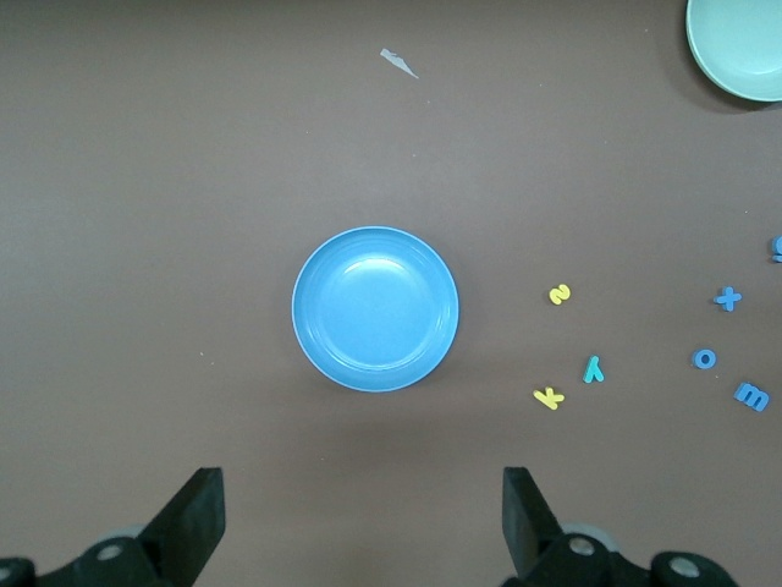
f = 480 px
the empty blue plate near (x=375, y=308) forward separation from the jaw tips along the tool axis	0.418 m
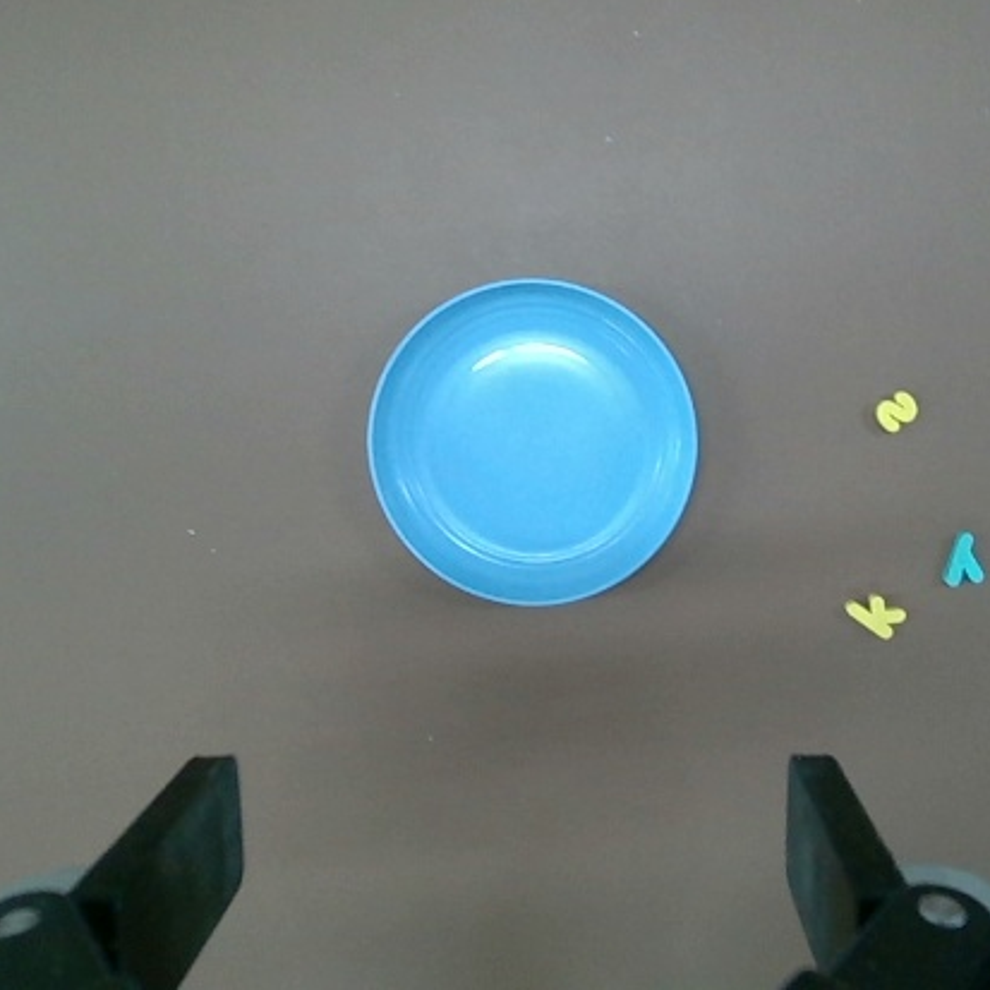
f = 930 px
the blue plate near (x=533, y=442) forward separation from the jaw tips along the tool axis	0.415 m
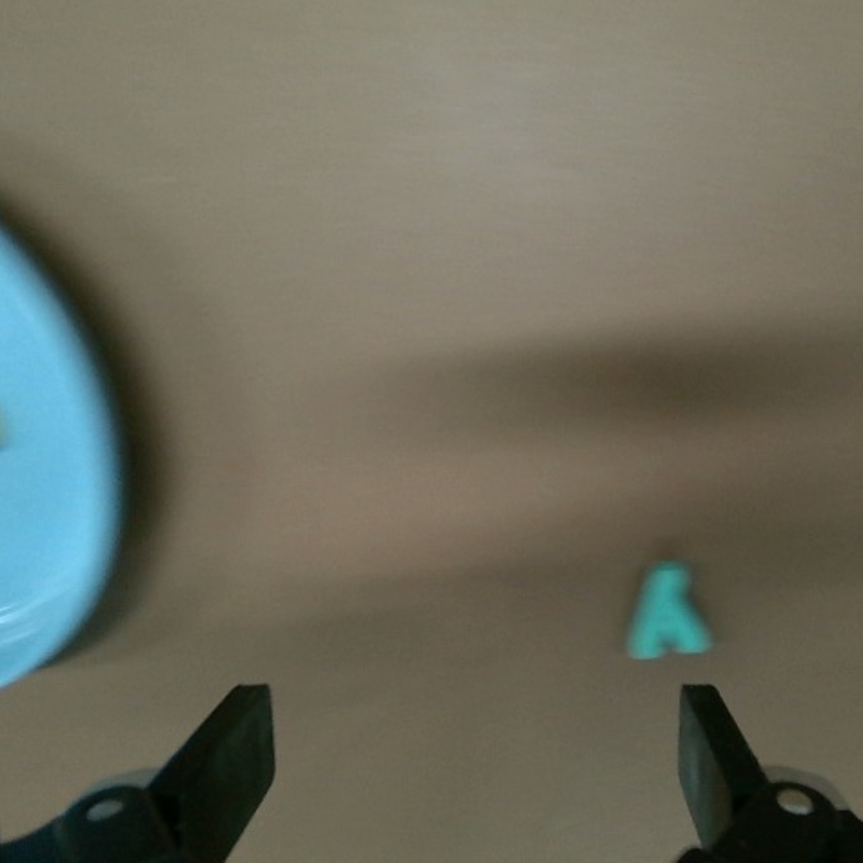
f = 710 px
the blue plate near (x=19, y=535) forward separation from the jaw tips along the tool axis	0.088 m
